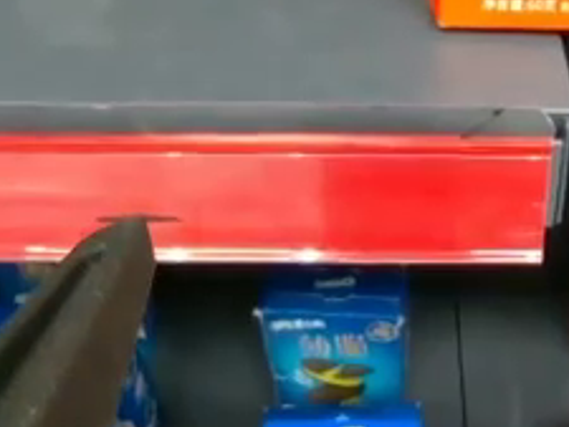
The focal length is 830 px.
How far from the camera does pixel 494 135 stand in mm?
253

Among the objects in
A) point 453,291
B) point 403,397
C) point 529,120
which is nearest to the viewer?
point 529,120

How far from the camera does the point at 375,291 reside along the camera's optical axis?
550mm

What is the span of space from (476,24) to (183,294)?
1.635 ft

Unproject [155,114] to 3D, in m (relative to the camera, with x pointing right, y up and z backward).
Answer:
(-0.038, 0.030, -0.267)

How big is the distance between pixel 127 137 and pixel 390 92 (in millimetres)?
83

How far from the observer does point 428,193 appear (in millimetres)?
260

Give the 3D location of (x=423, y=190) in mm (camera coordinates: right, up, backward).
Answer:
(44, 7, -260)

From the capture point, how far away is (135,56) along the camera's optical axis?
0.28 metres

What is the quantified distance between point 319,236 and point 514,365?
17.39 inches

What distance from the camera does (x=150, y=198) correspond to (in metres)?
0.27

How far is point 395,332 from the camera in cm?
56.3

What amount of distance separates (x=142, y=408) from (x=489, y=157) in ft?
1.39

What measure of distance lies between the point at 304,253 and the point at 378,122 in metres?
0.05

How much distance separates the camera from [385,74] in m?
0.27

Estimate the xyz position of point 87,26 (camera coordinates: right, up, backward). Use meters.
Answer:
(-0.065, 0.063, -0.298)

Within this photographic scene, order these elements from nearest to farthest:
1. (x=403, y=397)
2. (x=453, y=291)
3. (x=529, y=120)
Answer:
(x=529, y=120) → (x=403, y=397) → (x=453, y=291)

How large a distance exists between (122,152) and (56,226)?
0.04m

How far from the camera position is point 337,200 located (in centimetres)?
26.4

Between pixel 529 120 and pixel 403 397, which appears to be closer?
pixel 529 120

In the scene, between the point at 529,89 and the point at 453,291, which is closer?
the point at 529,89

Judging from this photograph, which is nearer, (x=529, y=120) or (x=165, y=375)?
(x=529, y=120)

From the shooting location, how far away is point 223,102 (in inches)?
10.43
